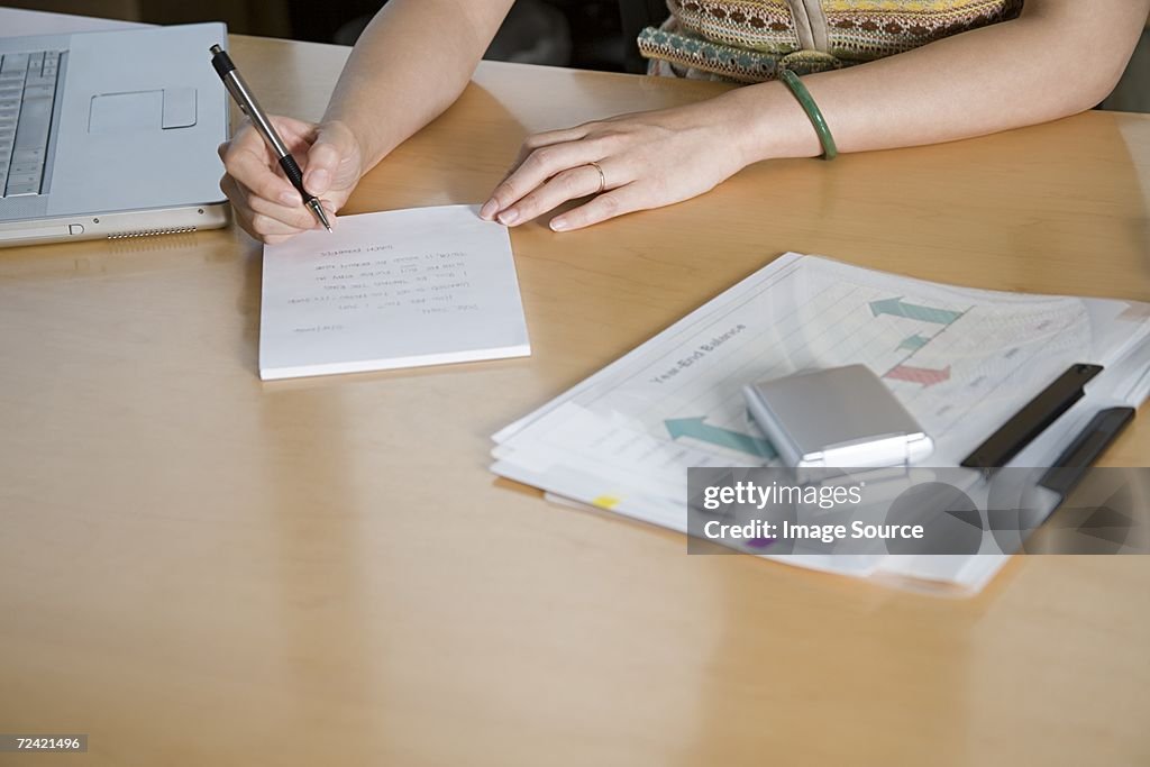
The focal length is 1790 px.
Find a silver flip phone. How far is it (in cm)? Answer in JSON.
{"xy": [837, 420], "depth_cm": 86.5}
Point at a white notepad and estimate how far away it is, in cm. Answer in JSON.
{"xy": [391, 294], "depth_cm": 101.5}
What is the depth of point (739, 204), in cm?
110.3
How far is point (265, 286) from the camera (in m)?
1.037
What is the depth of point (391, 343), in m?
0.975
